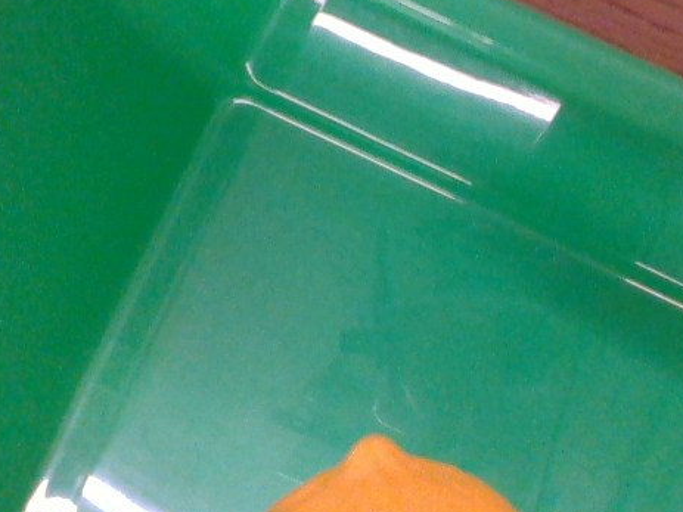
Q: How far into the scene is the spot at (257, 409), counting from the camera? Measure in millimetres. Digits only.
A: 300
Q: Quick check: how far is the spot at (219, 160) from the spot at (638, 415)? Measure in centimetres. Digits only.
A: 15.8
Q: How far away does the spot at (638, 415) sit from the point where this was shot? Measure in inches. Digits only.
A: 11.1
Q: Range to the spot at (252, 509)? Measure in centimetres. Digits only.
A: 30.2
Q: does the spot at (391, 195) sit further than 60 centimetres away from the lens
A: no
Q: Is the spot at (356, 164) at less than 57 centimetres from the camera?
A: yes
